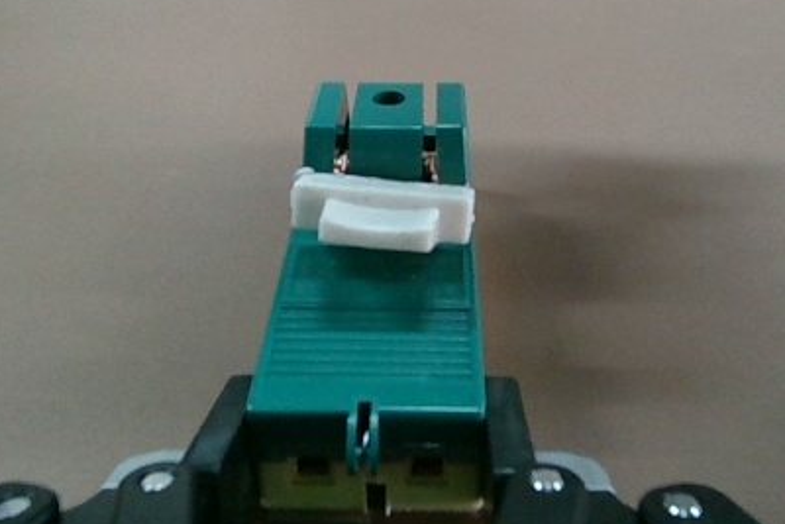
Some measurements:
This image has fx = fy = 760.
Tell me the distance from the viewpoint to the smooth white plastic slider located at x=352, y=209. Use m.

0.154 m

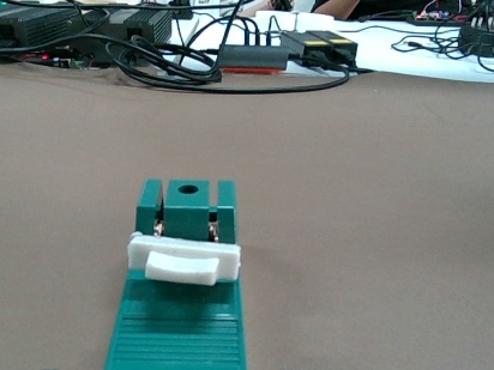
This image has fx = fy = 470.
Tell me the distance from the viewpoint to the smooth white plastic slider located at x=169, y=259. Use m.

0.154 m

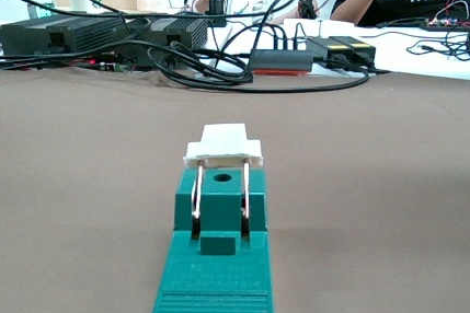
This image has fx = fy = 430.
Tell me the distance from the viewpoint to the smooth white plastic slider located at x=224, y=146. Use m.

0.214 m

